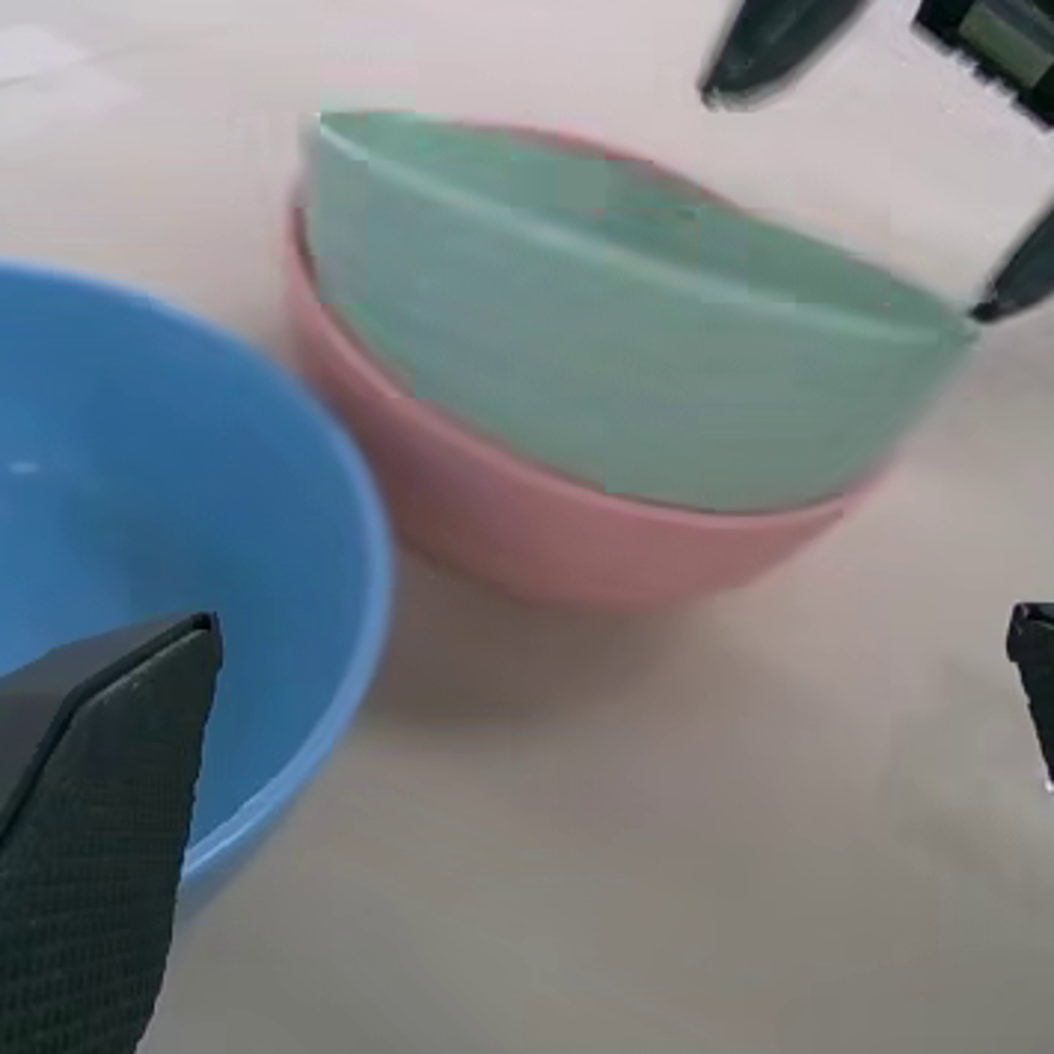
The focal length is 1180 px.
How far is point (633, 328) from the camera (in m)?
0.186
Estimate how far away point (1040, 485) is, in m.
0.324
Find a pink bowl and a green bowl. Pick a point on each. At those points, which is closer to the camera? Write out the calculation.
Pink bowl: at (559, 541), depth ≈ 21.0 cm
Green bowl: at (651, 339), depth ≈ 18.7 cm
Comparison: 18.7 < 21.0
Answer: green bowl
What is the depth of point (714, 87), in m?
0.220
